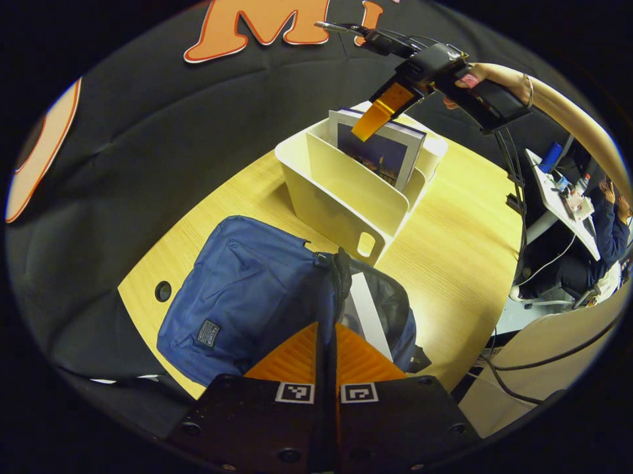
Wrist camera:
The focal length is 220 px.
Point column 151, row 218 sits 399 millimeters from the camera.
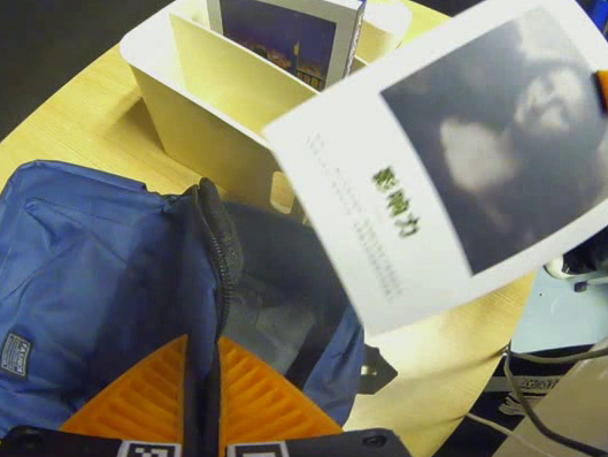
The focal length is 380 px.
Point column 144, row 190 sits 349 millimeters from the camera.
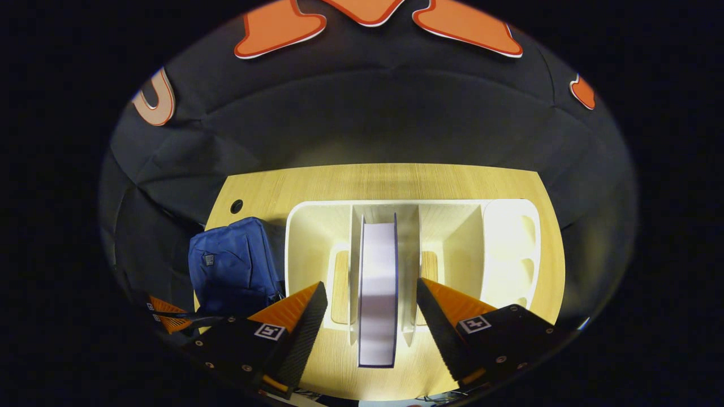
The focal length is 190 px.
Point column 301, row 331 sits 75 millimeters from the camera.
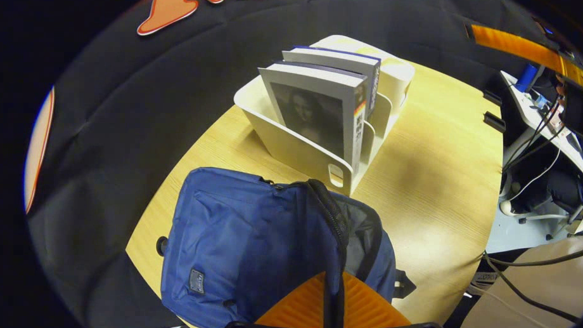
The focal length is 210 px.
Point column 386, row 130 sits 455 millimeters from the camera.
